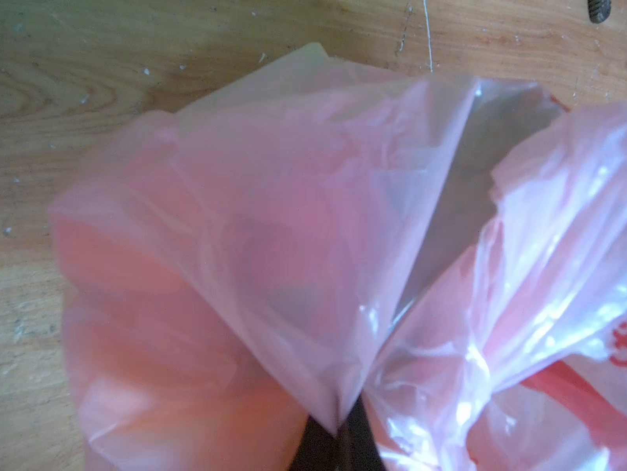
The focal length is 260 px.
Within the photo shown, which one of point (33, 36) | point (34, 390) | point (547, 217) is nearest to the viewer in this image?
point (547, 217)

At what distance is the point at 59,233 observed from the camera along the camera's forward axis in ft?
0.504

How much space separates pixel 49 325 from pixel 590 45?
18.72 inches

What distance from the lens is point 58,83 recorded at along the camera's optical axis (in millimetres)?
145

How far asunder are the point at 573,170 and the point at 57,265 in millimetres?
228

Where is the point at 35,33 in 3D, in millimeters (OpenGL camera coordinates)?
(-137, 94, -141)

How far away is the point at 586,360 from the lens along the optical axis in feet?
0.250

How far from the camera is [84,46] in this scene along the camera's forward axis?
0.477ft

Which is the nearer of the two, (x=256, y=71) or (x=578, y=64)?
(x=256, y=71)

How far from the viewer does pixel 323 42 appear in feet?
0.564

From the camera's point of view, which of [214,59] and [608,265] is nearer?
[608,265]

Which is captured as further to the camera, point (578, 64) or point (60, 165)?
point (578, 64)

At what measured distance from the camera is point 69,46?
0.144m

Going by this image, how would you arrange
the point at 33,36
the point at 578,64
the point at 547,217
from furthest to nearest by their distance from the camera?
the point at 578,64
the point at 33,36
the point at 547,217

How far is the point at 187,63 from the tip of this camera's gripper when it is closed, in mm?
173

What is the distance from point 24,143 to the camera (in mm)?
146

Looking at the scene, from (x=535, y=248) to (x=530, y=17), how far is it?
0.263 m

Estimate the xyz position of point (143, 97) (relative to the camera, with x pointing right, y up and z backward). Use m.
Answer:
(-0.095, 0.072, -0.154)

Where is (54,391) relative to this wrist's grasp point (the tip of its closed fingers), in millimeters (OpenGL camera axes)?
(-154, -34, -71)

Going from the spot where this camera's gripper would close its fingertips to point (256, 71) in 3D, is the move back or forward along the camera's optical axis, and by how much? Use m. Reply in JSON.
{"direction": "forward", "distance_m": 0.069}

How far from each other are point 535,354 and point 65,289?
0.221 m

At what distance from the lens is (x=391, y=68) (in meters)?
0.185

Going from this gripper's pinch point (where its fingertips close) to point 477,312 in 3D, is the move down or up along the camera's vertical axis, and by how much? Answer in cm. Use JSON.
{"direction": "up", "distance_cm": 2.7}

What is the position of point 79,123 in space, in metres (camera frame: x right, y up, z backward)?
(-0.124, 0.056, -0.150)

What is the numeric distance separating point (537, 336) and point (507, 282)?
20mm

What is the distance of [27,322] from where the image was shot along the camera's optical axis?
15.8 centimetres

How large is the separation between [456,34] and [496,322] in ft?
0.714
